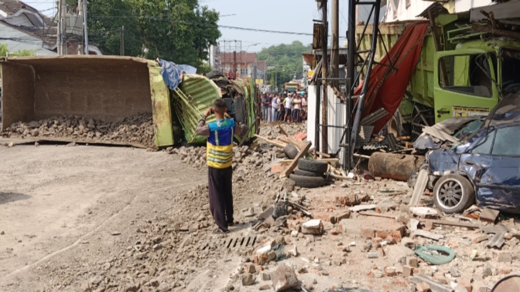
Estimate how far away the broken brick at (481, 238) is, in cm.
608.6
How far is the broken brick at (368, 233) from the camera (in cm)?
636.7
